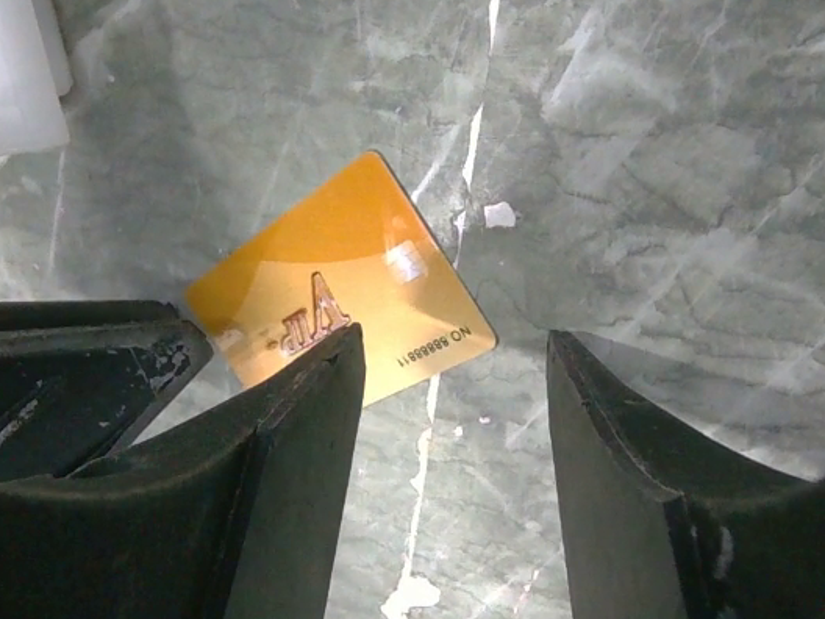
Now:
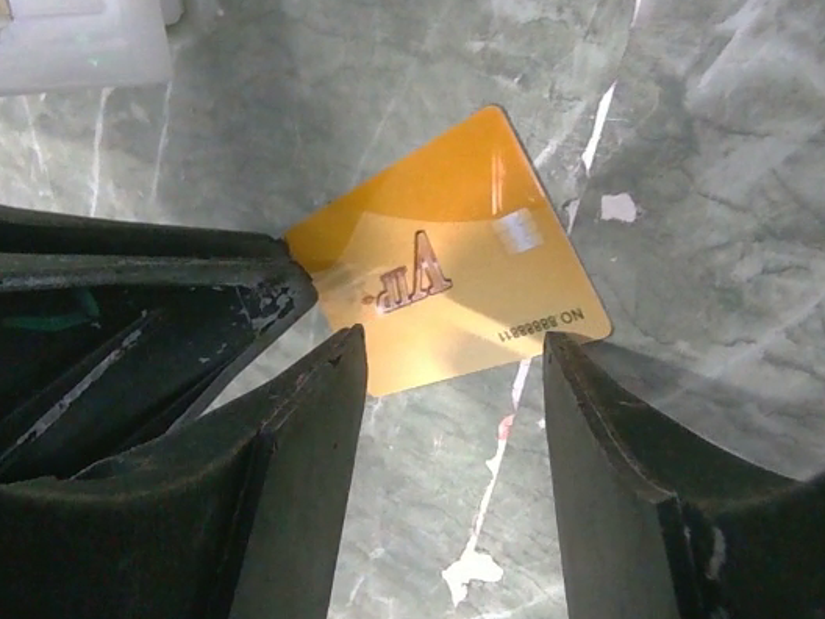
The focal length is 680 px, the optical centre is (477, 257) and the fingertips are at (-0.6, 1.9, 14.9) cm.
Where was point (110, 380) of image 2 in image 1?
[8, 452]
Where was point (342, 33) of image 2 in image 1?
[233, 86]
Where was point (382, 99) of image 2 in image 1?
[276, 143]
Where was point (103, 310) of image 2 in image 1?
out of view
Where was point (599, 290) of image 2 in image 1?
[488, 298]
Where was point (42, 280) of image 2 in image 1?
out of view
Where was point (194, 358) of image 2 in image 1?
[94, 423]
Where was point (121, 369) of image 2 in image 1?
[18, 440]
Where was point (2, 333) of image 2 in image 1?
out of view
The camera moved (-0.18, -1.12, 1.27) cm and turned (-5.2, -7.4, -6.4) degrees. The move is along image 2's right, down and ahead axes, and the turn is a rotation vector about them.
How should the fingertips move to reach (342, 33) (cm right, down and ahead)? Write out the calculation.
Same point in image 1: (233, 86)
Lens distortion: small
Corrected for the turn = (233, 86) rotated by (5.2, 7.4, 6.4) degrees = (346, 5)
Parallax in y = 5 - 33 = -28 px
Pixels from centre = 5 - 257 = -252 px
Depth = (focal length × move down - pixels from centre × move ahead) / parallax = (680 × (-1.12) - (-252) × 1.27) / (-28) = (-761.6 - (-320.04)) / (-28) = -441.56 / (-28) = 15.8 cm
Right of the camera = (x - centre x) × depth / focal length = (342 - 477) × 15.8 / 680 = -3.1 cm
Down from the camera = (y - centre y) × depth / focal length = (33 - 257) × 15.8 / 680 = -5.2 cm
Offset = (right, down, depth) - fingertips = (-3.1, -5.2, 15.8) - (-0.6, 1.9, 14.9) = (-2.5, -7.1, 0.9) cm
Between the fingers? no
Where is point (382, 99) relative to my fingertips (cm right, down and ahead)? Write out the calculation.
Same point in image 1: (276, 143)
Lens distortion: small
Corrected for the turn = (276, 143) rotated by (5.2, 7.4, 6.4) degrees = (382, 66)
Parallax in y = 66 - 99 = -33 px
Pixels from centre = 66 - 257 = -191 px
Depth = (focal length × move down - pixels from centre × move ahead) / parallax = (680 × (-1.12) - (-191) × 1.27) / (-33) = (-761.6 - (-242.57)) / (-33) = -519.03 / (-33) = 15.7 cm
Right of the camera = (x - centre x) × depth / focal length = (382 - 477) × 15.7 / 680 = -2.2 cm
Down from the camera = (y - centre y) × depth / focal length = (99 - 257) × 15.7 / 680 = -3.6 cm
Offset = (right, down, depth) - fingertips = (-2.2, -3.6, 15.7) - (-0.6, 1.9, 14.9) = (-1.6, -5.5, 0.8) cm
Between the fingers? no
